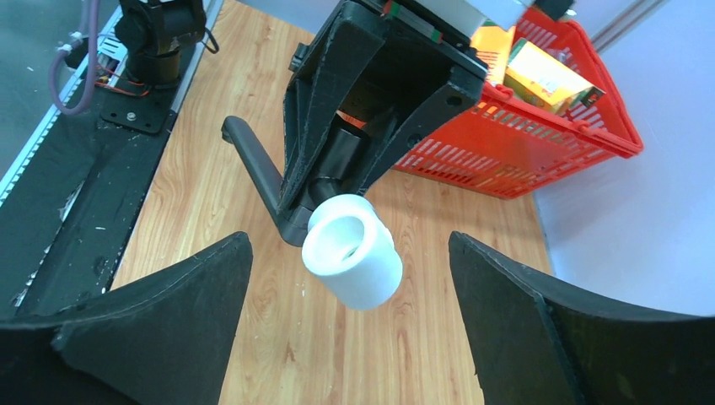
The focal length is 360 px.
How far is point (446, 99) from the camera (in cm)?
17.5
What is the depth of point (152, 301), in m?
0.08
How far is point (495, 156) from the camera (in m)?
0.59
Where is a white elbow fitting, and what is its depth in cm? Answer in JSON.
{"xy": [351, 257], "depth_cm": 14.5}
